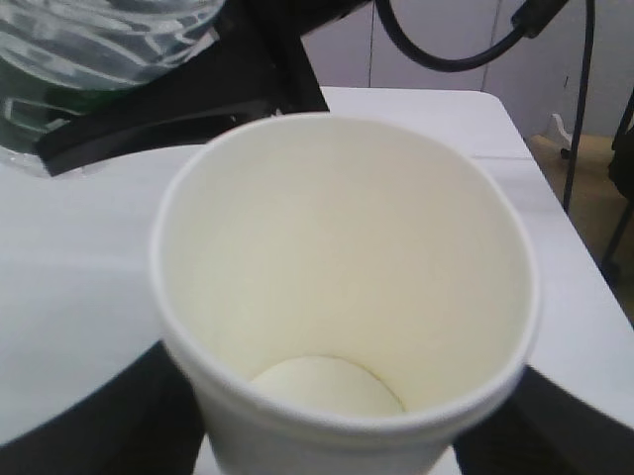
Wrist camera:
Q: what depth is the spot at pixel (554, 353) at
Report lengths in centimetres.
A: Roughly 24.6cm
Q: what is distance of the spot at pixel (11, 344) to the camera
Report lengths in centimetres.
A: Roughly 25.4cm
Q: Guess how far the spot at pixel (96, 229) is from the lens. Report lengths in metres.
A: Roughly 0.341m
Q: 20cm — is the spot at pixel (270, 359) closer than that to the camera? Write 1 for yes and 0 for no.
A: 1
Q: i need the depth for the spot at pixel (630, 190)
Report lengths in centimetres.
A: Roughly 103.5cm
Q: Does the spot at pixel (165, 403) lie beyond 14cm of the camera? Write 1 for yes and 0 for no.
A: 0
